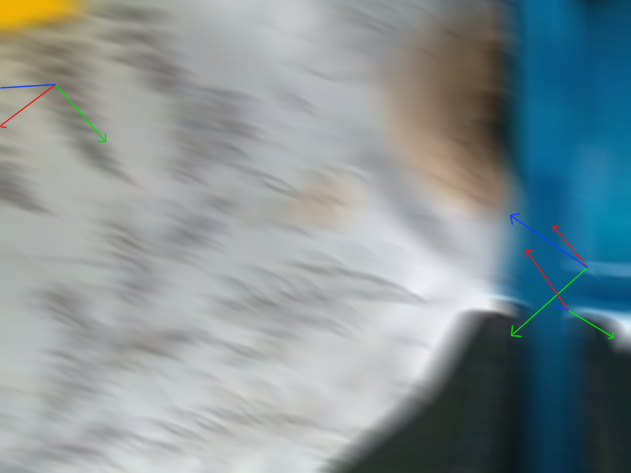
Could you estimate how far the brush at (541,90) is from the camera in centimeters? 11.6
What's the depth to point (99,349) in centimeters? 24.8
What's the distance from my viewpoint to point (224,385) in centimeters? 25.2
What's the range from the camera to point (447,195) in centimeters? 24.8
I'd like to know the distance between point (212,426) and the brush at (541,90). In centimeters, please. 15.7
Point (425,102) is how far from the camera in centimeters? 24.4
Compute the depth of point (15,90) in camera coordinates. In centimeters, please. 23.7
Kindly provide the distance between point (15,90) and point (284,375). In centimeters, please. 8.6
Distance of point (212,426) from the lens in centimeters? 25.3
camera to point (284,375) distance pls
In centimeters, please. 25.3
